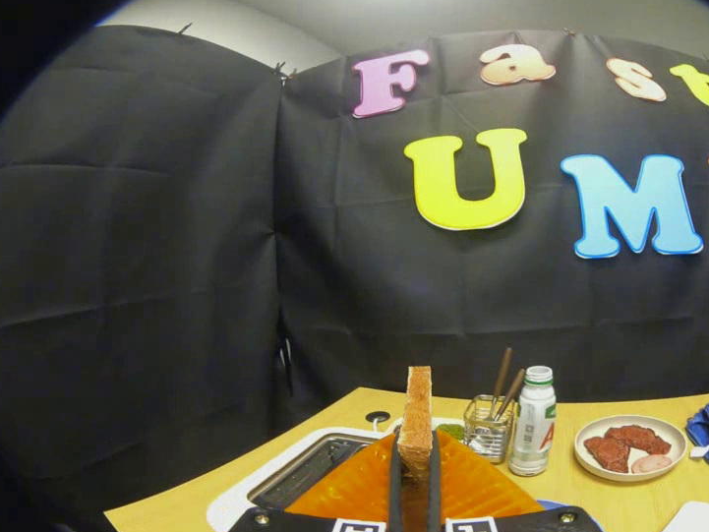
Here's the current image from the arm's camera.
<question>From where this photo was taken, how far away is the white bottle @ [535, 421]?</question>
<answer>30.6 cm</answer>
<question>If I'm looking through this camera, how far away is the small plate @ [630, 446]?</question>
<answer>26.5 cm</answer>
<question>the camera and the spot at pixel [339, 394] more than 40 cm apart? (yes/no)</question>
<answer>yes</answer>
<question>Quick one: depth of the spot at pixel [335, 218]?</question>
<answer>85.8 cm</answer>
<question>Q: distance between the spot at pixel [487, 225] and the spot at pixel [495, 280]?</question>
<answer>15.0 cm</answer>
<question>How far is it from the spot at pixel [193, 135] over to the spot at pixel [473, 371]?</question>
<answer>103.9 cm</answer>
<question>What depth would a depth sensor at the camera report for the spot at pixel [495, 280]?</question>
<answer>66.2 cm</answer>
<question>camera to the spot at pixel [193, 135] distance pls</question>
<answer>73.7 cm</answer>
